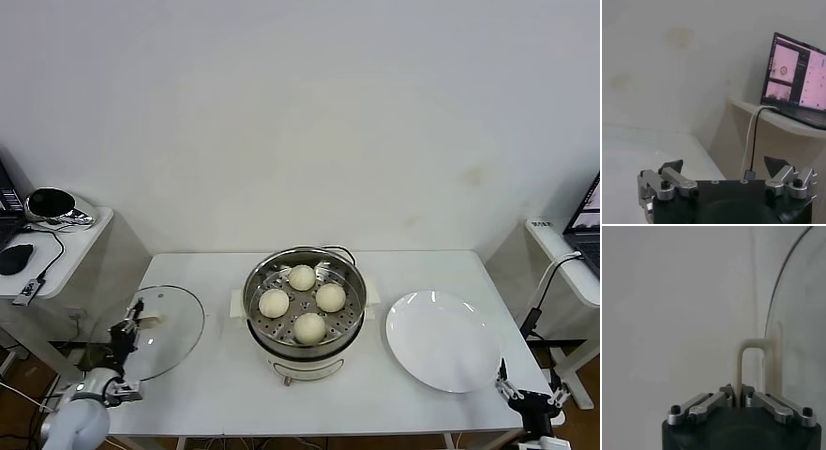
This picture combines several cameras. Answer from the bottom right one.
* **measured distance the spot at (x=611, y=311) to the spot at (x=636, y=433) (m):** 0.338
* **the spot at (x=667, y=293) distance to camera (m):** 0.542
* **the spot at (x=659, y=258) distance from lens (m):** 0.537
* **camera depth of the spot at (x=636, y=433) (m):** 0.563
* **the spot at (x=692, y=390) range from camera (m):** 0.559
* **the spot at (x=611, y=311) distance from lens (m):** 0.541
